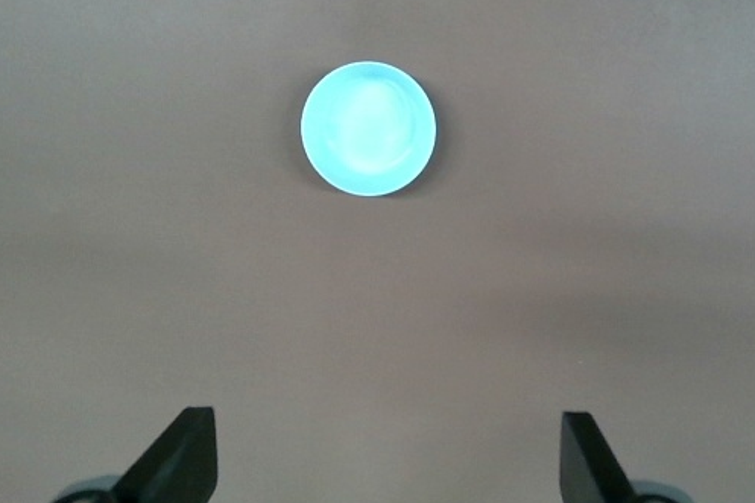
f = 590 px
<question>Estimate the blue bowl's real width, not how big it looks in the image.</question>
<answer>about 123 mm</answer>
